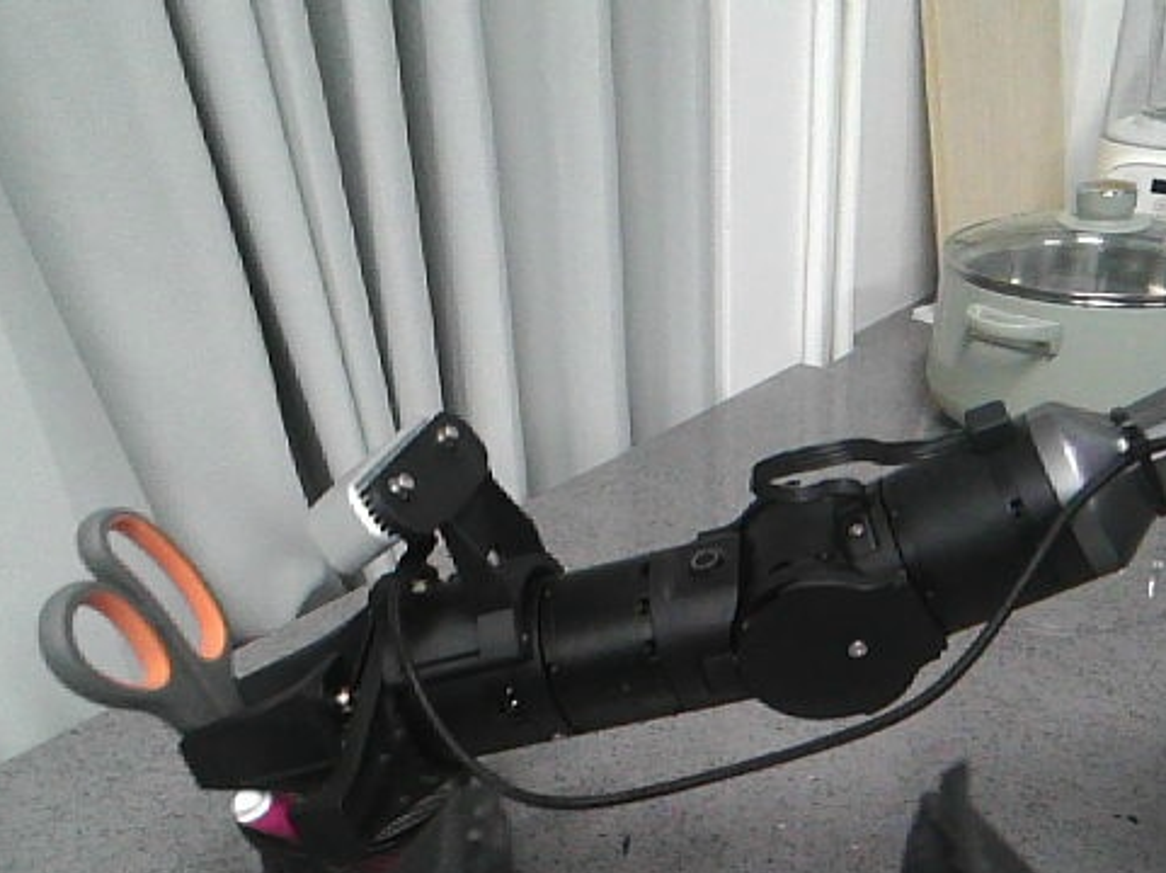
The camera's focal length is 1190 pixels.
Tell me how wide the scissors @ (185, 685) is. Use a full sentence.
To grasp the scissors @ (185, 685), the gripper must open about 0.057 m.
